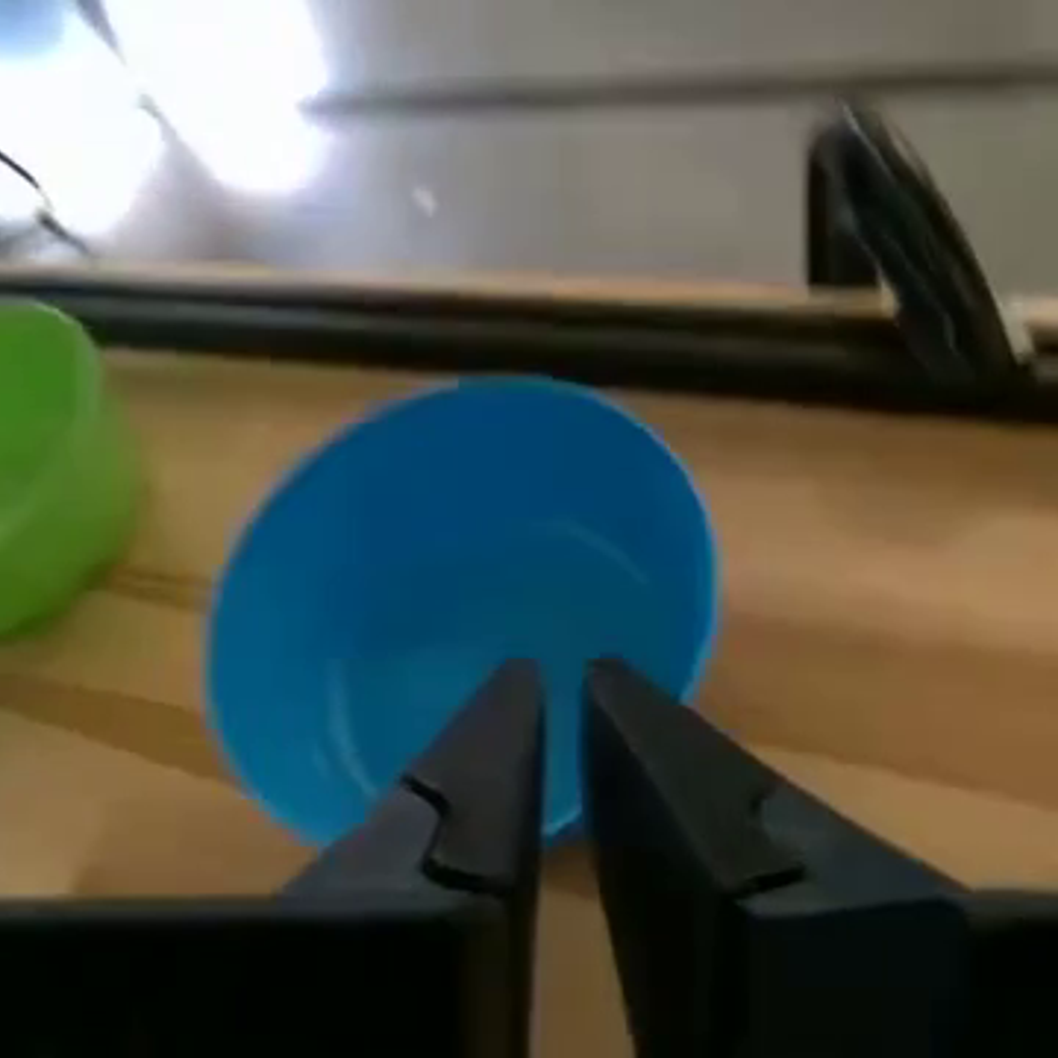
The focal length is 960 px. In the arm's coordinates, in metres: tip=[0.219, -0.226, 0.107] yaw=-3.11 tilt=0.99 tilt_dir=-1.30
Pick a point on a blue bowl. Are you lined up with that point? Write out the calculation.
Blue bowl: pixel (459, 589)
Spot straight below the gripper: (717, 918)
Gap right in the picture ≈ -0.054 m
Gap up in the picture ≈ 0.084 m
Picture right, in the arm's axes = (cos(yaw), sin(yaw)) = (cos(-3.11), sin(-3.11)) = (-1.000, -0.032)
Picture up, in the arm's axes = (-sin(yaw), cos(yaw)) = (0.032, -1.000)
Move = gap right × picture right + gap up × picture up = -0.054 × (-1.000, -0.032) + 0.084 × (0.032, -1.000) = (0.057, -0.082) m
Target = tip + move = (0.219, -0.226) + (0.057, -0.082) = (0.276, -0.308) m
Length of the move = √(0.057² + (-0.082)²) = 0.100 m
Lined up (within 0.02 m)? 0.100 ≥ 0.02, so no
